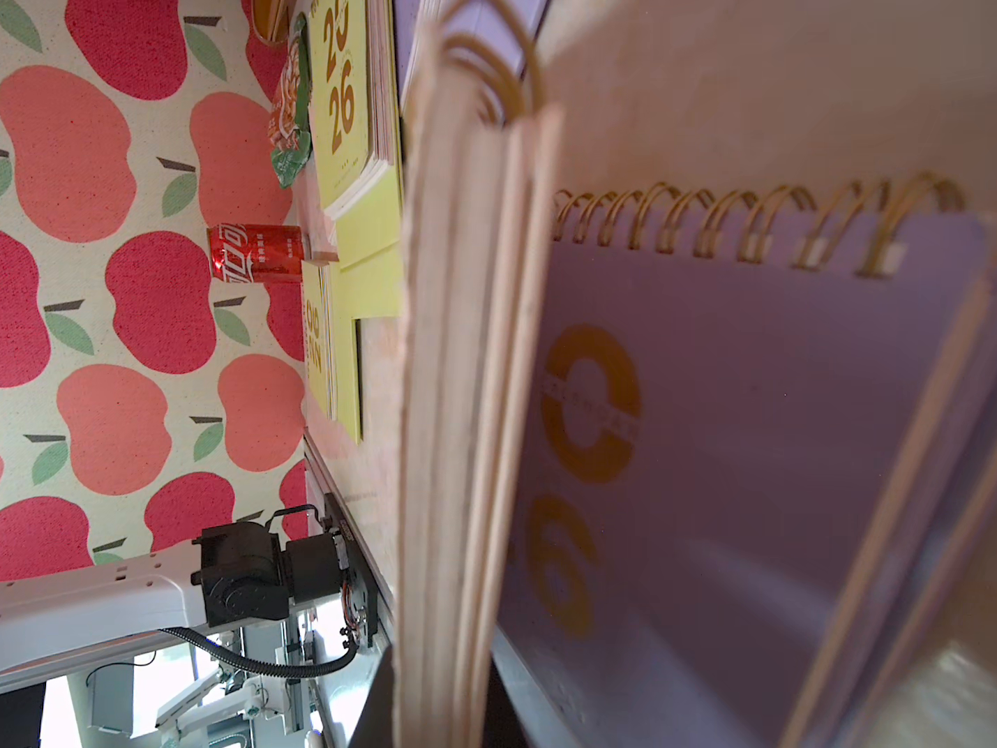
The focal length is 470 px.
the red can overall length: 10.8 cm
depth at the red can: 56.1 cm
